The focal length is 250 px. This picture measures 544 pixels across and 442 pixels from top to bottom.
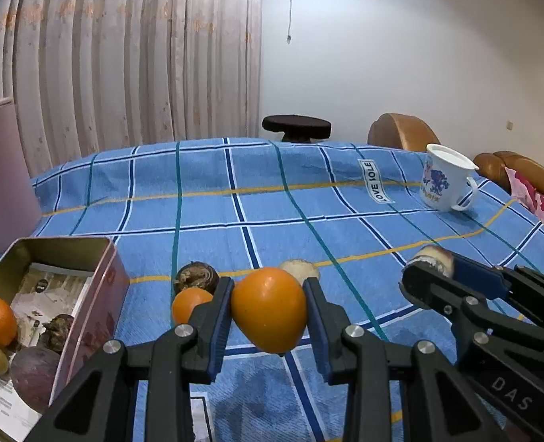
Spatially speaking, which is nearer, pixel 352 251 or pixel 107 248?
pixel 107 248

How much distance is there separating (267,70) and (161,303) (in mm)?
2594

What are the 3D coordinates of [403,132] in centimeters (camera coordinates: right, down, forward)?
(73.7, -49.5, 116.9)

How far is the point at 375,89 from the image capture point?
2.075 meters

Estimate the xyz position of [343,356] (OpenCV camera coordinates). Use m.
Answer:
(0.023, 0.044, 0.069)

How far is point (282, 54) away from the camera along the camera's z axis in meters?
2.094

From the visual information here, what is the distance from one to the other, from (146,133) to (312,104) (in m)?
1.766

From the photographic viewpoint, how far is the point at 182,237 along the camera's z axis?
10.13 inches

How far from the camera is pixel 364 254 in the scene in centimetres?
24.8

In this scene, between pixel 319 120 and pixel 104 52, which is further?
pixel 319 120

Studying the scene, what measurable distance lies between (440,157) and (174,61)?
1.430m

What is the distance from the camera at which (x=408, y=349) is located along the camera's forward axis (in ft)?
0.226

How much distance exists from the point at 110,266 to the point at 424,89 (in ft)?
9.170

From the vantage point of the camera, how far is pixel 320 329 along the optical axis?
81 millimetres

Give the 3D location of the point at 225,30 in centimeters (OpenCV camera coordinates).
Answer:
(-36.5, -154.5, 151.1)

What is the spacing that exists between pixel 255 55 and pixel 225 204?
7.637 feet

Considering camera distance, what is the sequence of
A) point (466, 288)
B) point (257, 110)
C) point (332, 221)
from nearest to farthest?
point (466, 288)
point (332, 221)
point (257, 110)

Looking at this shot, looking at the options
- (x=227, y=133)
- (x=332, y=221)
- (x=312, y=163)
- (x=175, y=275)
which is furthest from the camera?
(x=227, y=133)

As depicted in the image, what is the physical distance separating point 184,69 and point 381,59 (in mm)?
1877

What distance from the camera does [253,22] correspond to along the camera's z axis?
177.8 cm

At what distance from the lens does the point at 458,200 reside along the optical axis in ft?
1.105

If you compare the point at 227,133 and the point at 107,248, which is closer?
the point at 107,248

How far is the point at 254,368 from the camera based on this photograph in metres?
0.141
